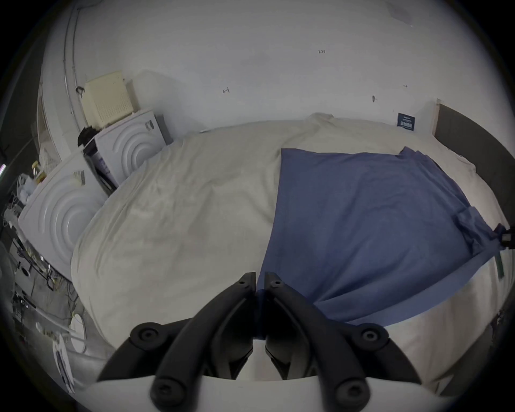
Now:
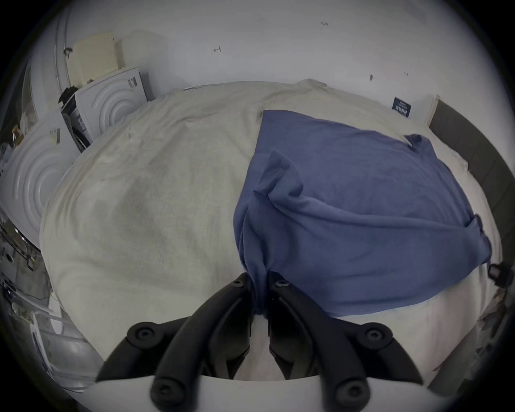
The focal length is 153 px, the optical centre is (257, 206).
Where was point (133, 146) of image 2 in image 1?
[166, 206]
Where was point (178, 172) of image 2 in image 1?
[216, 242]
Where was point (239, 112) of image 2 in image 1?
[258, 172]
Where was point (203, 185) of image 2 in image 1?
[239, 256]
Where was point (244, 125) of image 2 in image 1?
[265, 190]
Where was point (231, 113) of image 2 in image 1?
[251, 174]
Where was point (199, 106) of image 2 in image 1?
[220, 161]
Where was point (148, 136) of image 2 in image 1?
[179, 196]
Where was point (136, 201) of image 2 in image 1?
[184, 266]
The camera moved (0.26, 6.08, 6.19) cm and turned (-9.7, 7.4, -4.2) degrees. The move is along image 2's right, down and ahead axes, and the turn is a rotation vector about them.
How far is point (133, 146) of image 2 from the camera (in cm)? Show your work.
Same point in image 1: (166, 206)
Lens distortion: too large to triangulate
Depth by eye ≈ 25.9 cm
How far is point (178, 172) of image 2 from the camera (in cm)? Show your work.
Same point in image 1: (216, 242)
Lens distortion: too large to triangulate
Depth by eye ≈ 19.3 cm
